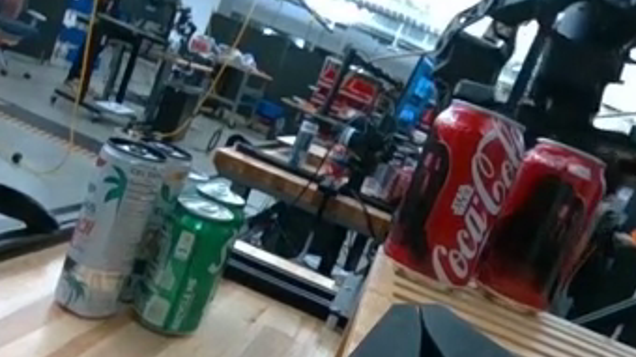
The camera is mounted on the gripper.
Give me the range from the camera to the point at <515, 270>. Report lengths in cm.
About 43.8 cm from the camera.

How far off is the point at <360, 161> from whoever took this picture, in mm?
Close to 2085 mm.

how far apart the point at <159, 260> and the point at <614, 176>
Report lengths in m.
The distance is about 0.412 m.

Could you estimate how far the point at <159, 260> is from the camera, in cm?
Estimated at 56.8 cm.

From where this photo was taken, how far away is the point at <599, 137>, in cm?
I'd estimate 49.0 cm.

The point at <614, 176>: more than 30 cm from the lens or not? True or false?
True.

